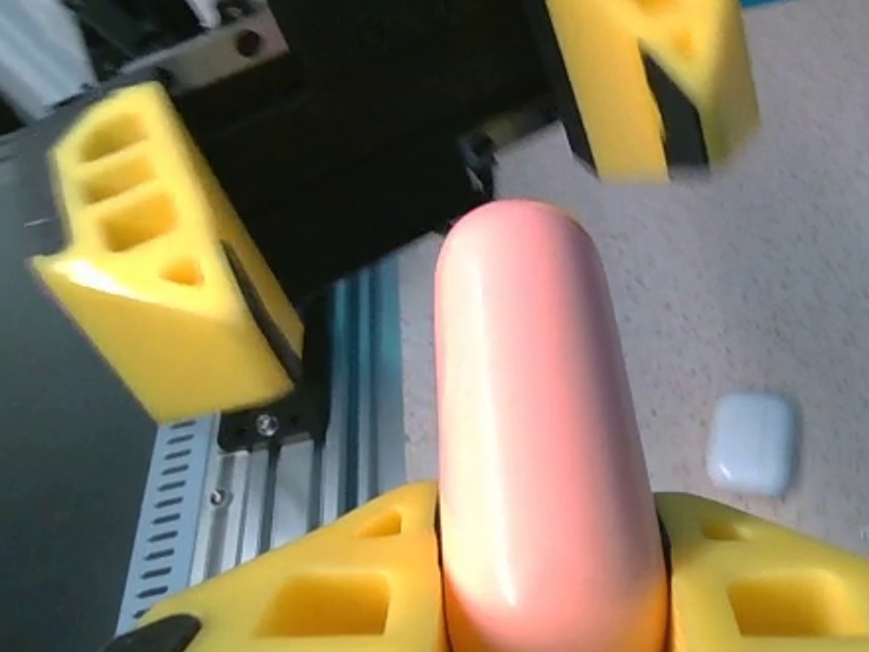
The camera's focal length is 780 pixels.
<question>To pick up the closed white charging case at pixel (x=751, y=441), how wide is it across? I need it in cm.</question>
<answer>4.8 cm</answer>
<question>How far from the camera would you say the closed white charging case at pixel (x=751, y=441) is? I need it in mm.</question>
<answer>428 mm</answer>
